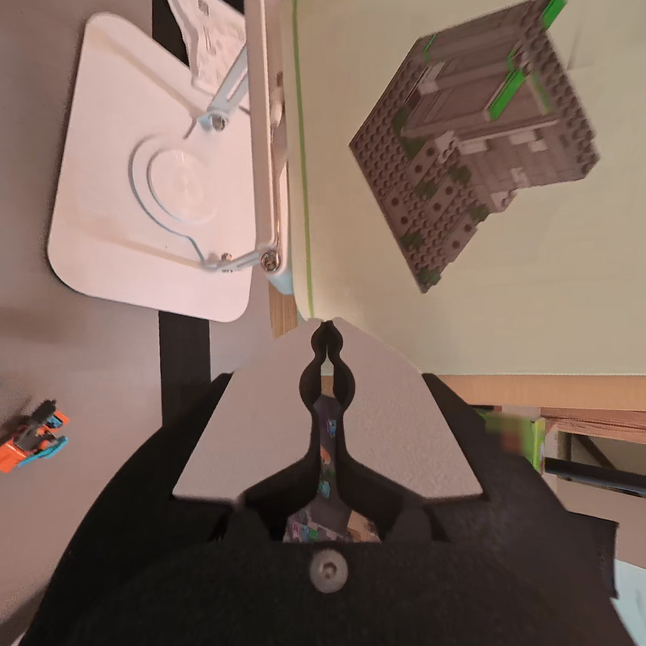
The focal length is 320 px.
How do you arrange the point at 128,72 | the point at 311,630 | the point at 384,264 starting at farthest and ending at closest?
the point at 128,72
the point at 384,264
the point at 311,630

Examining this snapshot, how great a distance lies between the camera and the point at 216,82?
13.25 inches

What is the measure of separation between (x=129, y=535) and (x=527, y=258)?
0.166 metres

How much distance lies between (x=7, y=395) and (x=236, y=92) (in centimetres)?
29.0

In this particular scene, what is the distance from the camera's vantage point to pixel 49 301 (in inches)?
9.39

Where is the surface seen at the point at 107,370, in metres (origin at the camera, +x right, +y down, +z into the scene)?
(-0.173, 0.039, 0.262)

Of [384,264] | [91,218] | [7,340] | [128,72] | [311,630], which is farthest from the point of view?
[128,72]

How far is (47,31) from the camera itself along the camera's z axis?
0.819 feet

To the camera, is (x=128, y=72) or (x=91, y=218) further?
(x=128, y=72)

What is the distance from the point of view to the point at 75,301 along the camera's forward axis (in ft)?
0.819

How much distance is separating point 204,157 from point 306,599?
0.362 m

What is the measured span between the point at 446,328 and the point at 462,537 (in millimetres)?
111

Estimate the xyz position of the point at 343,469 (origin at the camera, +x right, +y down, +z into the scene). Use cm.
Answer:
(0.5, 3.3, 7.1)

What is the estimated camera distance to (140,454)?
0.071m

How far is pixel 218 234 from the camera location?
1.094 ft

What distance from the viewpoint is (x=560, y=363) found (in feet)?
0.461

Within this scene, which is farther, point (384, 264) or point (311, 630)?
point (384, 264)

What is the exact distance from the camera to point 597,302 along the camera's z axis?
13.6 cm

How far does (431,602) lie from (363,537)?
244mm

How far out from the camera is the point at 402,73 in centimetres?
15.8

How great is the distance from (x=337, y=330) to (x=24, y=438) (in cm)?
23.3

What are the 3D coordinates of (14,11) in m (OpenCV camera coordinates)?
(-0.208, -0.208, 0.237)

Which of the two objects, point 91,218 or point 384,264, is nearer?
point 384,264
